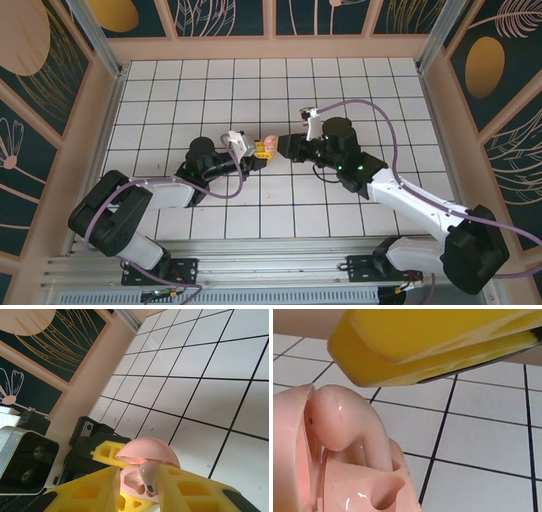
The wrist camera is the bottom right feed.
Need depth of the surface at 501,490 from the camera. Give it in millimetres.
365 mm

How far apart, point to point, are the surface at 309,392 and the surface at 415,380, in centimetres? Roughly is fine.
4 cm

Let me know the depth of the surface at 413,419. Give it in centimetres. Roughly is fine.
47 cm

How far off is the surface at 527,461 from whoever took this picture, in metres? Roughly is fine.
0.41 m

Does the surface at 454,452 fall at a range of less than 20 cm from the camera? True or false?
false

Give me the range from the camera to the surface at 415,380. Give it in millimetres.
113 mm

